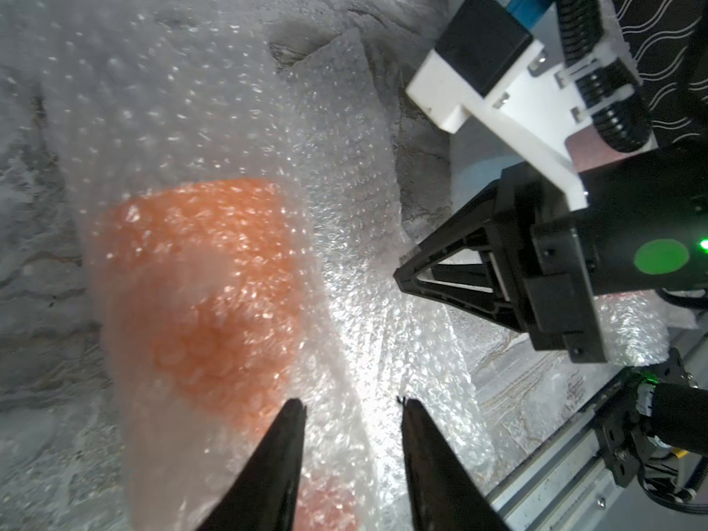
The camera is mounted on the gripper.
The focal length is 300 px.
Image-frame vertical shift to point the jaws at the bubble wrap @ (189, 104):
up
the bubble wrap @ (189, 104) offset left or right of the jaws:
4 inches to the left
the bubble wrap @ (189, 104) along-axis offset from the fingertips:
6 inches
